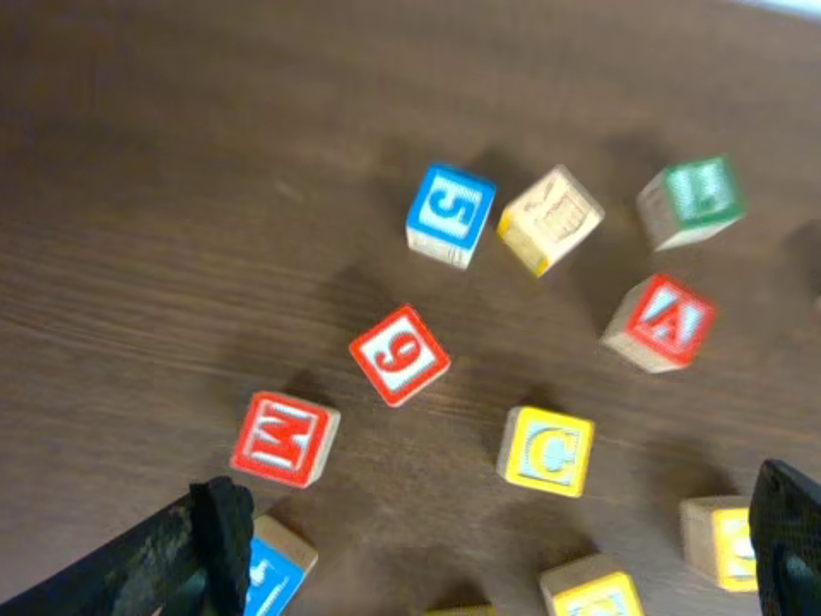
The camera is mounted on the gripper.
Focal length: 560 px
How far must I push the gripper forward so the fingertips line up with the wooden block at [454, 202]? A rough figure will do. Reply in plain English.
Approx. 16 cm.

sideways move needed to align with the wood block at [548, 437]? A rough figure will do. Reply in plain English.
3 cm to the right.

What's the depth of the wood block at [548, 437] in this frame? A rough figure will do. Reply in plain English.
Depth: 22 cm.

In this picture, the wooden block at [454, 202] is left of the gripper or right? Reply in plain English.
It's left for the wooden block at [454, 202].

